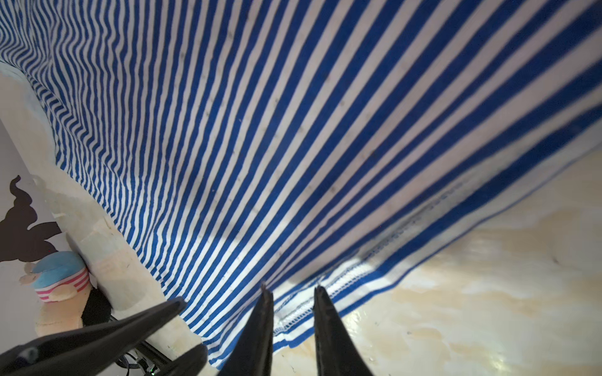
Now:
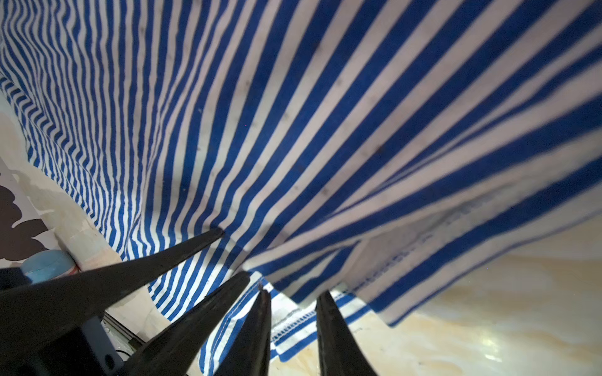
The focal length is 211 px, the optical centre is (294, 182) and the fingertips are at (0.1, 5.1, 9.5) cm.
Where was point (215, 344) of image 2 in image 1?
[225, 336]
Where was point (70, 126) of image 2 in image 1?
[103, 132]
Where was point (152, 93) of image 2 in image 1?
[185, 104]
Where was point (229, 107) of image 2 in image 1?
[261, 118]
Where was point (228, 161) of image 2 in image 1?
[252, 168]
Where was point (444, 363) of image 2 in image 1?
[427, 329]
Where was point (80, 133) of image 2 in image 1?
[112, 138]
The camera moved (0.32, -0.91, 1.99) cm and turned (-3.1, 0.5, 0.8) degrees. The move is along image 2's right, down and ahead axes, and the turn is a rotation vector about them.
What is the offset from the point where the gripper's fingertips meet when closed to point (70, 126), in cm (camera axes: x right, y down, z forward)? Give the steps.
In image 1: (103, 132)
Lens distortion: small
Without the rotation = (103, 132) rotated by (3.1, -0.5, -0.8) degrees = (96, 122)
Disparity in x = 96 - 70 = 26 px
Pixels from centre = 96 - 294 = -198 px
Depth = (focal length * move right - pixels from centre * move ahead) / disparity = (211 * 0.32 - (-198) * 1.99) / 26 = (67.52 - (-394.02)) / 26 = 461.54 / 26 = 17.8 cm
Right of the camera ~ -19.0 cm
Down from the camera ~ -4.4 cm
Offset = (right, down, depth) - fingertips = (-19.0, -4.4, 17.8) - (0.1, 5.1, 9.5) = (-19.1, -9.5, 8.3) cm
Between the fingers? no
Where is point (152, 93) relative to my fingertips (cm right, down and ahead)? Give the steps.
In image 1: (185, 104)
Lens distortion: small
Without the rotation = (185, 104) rotated by (3.1, -0.5, -0.8) degrees = (179, 92)
Disparity in x = 179 - 152 = 27 px
Pixels from centre = 179 - 294 = -115 px
Depth = (focal length * move right - pixels from centre * move ahead) / disparity = (211 * 0.32 - (-115) * 1.99) / 27 = (67.52 - (-228.85)) / 27 = 296.37 / 27 = 11.0 cm
Right of the camera ~ -7.4 cm
Down from the camera ~ -4.3 cm
Offset = (right, down, depth) - fingertips = (-7.4, -4.3, 11.0) - (0.1, 5.1, 9.5) = (-7.5, -9.4, 1.5) cm
Between the fingers? no
